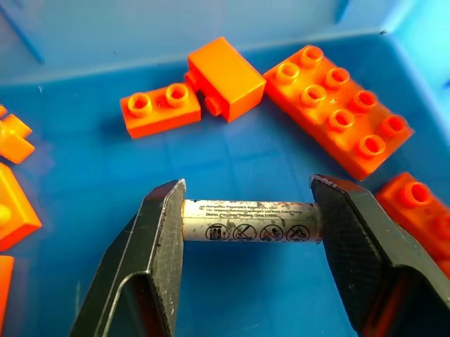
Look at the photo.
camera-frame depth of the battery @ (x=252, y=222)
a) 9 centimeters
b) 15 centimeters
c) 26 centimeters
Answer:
a) 9 centimeters
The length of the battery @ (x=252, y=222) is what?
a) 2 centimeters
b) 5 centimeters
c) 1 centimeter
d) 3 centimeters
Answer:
b) 5 centimeters
